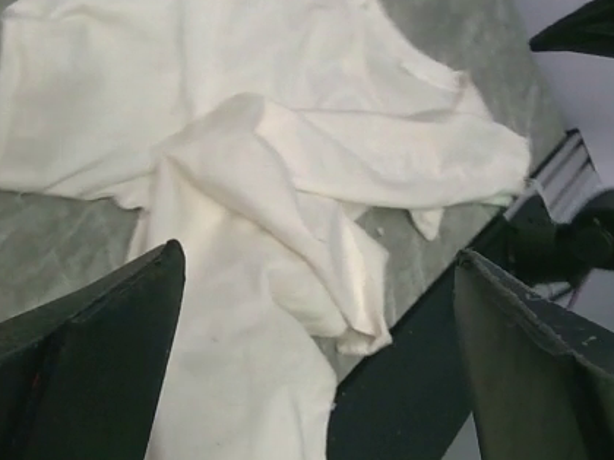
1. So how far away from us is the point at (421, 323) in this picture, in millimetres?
510 mm
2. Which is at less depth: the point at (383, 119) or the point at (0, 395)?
The point at (0, 395)
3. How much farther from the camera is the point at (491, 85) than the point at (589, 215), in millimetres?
142 mm
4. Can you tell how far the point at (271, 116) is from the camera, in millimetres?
393 mm
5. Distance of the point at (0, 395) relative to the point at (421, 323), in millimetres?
462 mm
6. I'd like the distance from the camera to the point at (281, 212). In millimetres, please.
362 mm
